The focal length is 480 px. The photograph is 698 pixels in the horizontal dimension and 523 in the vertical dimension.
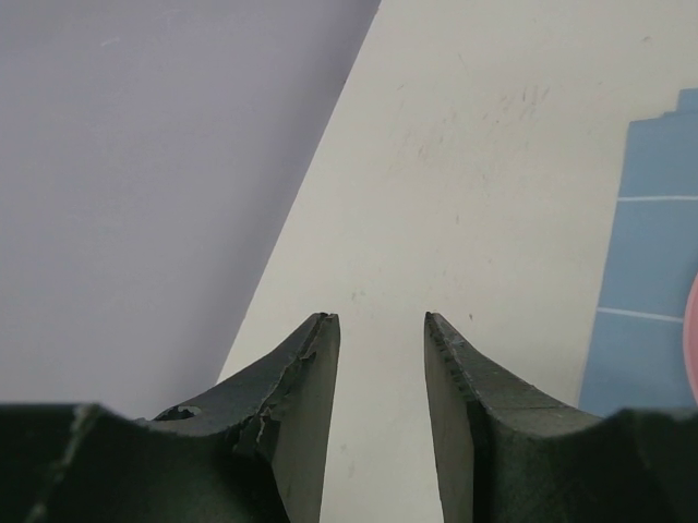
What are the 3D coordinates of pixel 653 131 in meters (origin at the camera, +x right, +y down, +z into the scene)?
(0.224, -0.096, 0.330)

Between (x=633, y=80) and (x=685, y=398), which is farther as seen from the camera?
(x=633, y=80)

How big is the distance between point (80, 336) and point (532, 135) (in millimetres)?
518

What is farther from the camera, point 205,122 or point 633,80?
point 205,122

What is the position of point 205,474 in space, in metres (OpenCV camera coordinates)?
(-0.015, 0.023, 0.051)

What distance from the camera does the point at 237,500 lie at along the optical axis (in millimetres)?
59

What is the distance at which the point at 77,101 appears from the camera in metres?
0.497

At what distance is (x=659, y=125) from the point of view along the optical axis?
32.8cm

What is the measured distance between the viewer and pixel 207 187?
1.992 ft

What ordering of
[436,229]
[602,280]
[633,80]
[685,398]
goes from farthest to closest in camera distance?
[436,229], [633,80], [602,280], [685,398]

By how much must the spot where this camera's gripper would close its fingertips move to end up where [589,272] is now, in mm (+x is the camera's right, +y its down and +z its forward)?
(164, -12, 179)

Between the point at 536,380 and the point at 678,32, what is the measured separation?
0.287 meters

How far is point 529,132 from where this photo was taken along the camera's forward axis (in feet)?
1.336

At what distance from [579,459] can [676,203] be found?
13.26 inches

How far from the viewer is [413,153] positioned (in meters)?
0.502

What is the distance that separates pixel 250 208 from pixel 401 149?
0.784 ft

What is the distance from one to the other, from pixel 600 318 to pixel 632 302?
0.075 ft

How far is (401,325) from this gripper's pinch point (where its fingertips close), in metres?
0.290

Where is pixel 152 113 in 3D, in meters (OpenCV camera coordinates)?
(-0.220, -0.165, 0.546)

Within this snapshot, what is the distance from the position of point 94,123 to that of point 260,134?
0.197m

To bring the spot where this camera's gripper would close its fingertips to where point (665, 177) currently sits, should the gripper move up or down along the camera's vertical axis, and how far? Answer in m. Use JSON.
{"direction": "up", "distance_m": 0.079}

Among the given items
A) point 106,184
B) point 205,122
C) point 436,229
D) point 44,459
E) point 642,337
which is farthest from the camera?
point 205,122

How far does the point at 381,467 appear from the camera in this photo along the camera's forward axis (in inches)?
15.55

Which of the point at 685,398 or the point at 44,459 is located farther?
the point at 685,398

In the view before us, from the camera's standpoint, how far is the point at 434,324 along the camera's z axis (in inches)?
5.24

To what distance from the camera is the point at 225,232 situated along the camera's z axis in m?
0.635

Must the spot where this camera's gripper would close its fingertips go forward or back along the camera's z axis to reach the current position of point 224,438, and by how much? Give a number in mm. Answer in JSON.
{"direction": "back", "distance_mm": 99}
